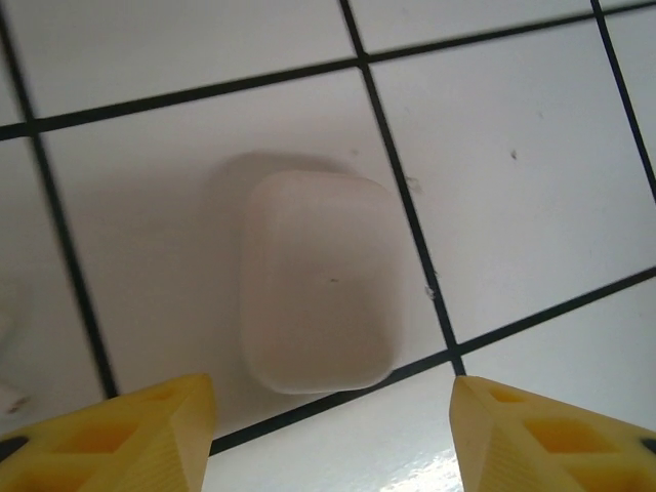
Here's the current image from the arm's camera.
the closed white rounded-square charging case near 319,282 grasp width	4.4 centimeters.
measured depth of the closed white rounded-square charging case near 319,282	10.6 centimeters.
